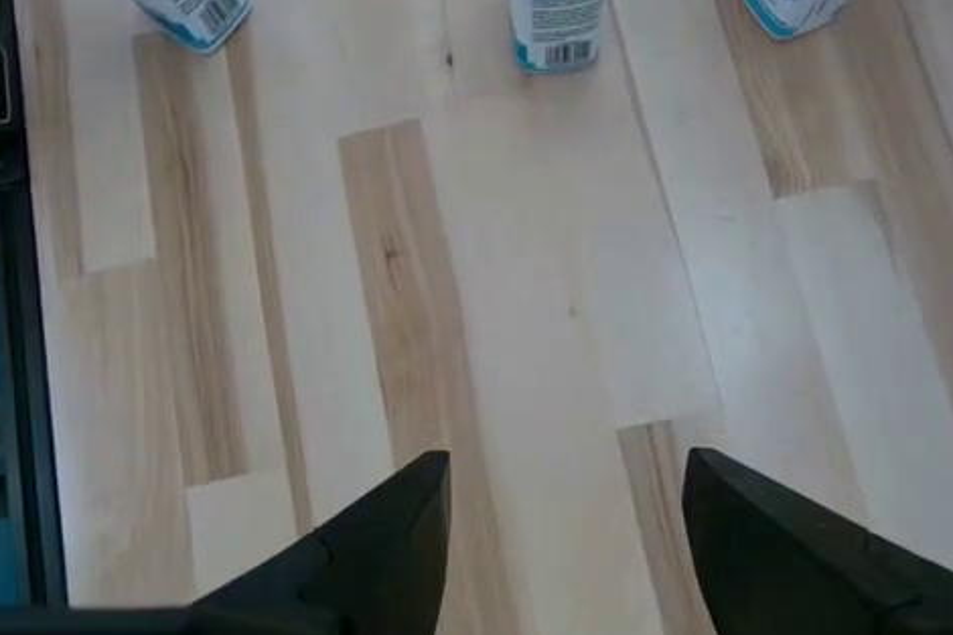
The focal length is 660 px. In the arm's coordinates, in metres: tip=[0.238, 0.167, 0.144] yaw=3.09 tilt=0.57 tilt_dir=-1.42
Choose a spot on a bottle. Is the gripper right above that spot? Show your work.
Bottle: pixel (548, 45)
Going straight down, the gripper lands at: (584, 492)
Error right in the image ~ -0.011 m
Error up in the image ~ 0.180 m
Image right, in the arm's axes = (cos(yaw), sin(yaw)) = (cos(3.09), sin(3.09)) = (-0.999, 0.052)
Image up, in the arm's axes = (-sin(yaw), cos(yaw)) = (-0.052, -0.999)
Move = error right * image right + error up * image up = -0.011 * (-0.999, 0.052) + 0.180 * (-0.052, -0.999) = (0.002, -0.180) m
Target = tip + move = (0.238, 0.167) + (0.002, -0.180) = (0.240, -0.013) m
Length of the move = sqrt(0.002**2 + (-0.180)**2) = 0.180 m
Lined up (within 0.02 m)? 0.180 >= 0.02, so no
